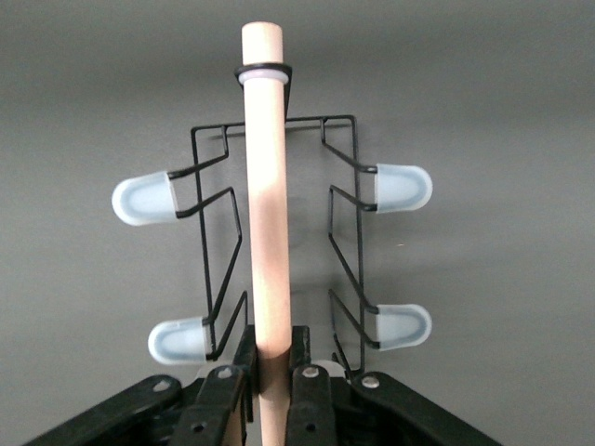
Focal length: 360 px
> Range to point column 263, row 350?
136 mm.
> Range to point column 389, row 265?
334 mm.
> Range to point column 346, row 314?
336 mm.
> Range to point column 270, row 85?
121 mm.
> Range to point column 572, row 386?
347 mm.
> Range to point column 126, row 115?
319 mm.
